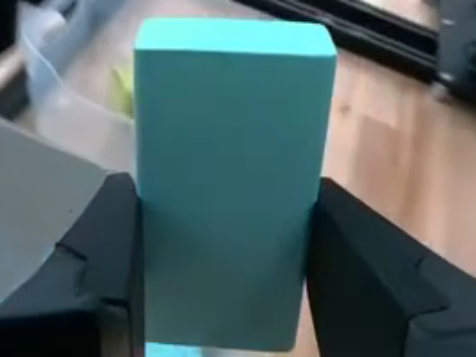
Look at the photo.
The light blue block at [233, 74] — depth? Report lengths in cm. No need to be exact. Roughly 9 cm
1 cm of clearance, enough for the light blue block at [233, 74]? Nope
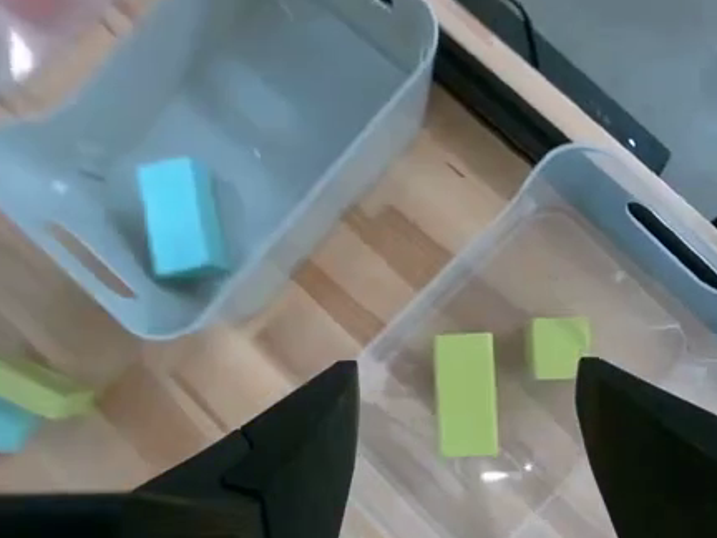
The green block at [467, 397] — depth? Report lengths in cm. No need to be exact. Roughly 27 cm
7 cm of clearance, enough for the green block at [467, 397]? Yep
